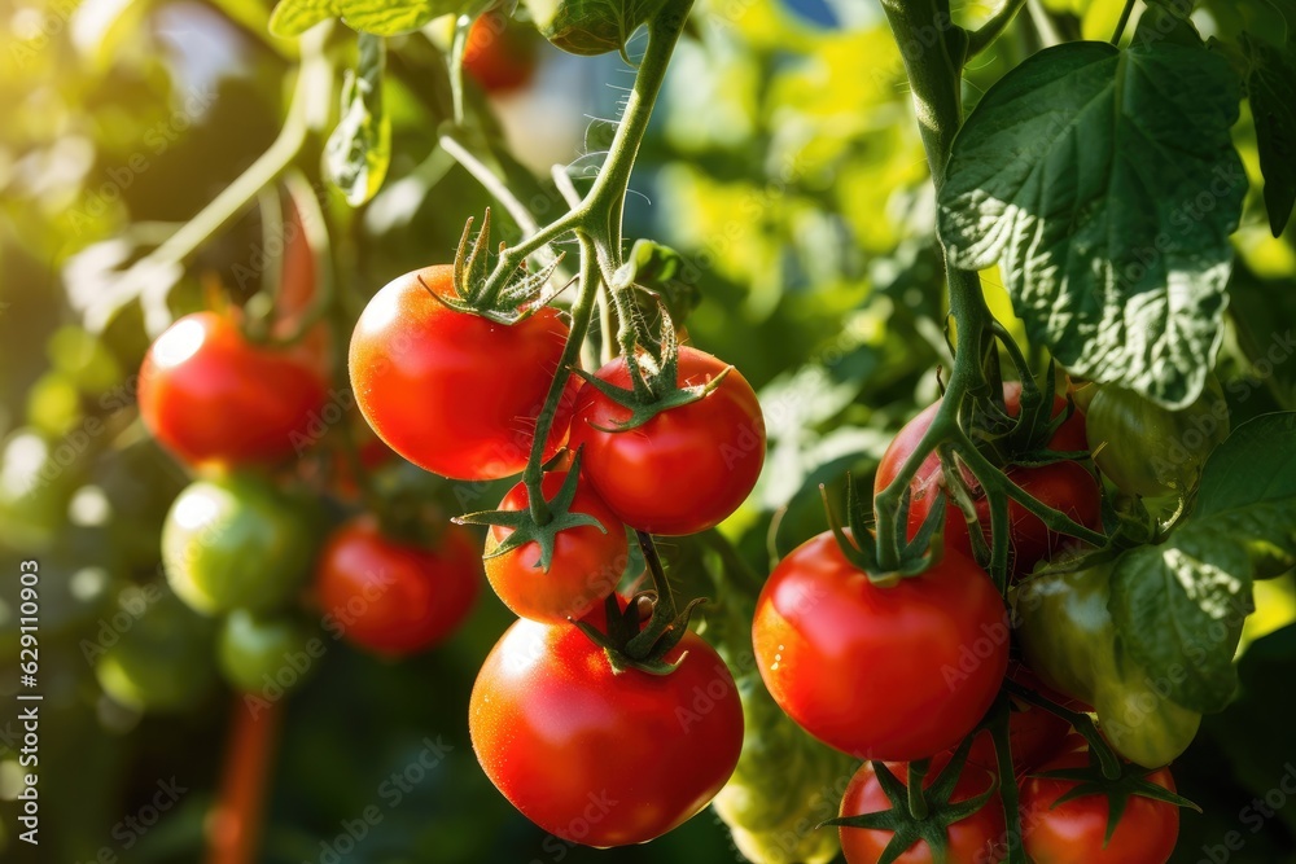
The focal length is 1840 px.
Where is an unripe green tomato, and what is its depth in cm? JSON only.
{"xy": [1099, 665], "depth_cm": 42.4}
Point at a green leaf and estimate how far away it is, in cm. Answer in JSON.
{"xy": [1106, 206], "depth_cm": 41.9}
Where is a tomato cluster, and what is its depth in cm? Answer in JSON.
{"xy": [570, 547], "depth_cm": 44.7}
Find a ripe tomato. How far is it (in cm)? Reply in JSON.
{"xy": [603, 733], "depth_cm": 47.3}
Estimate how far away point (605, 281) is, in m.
0.452
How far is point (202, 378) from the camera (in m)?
0.694
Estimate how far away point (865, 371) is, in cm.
69.7
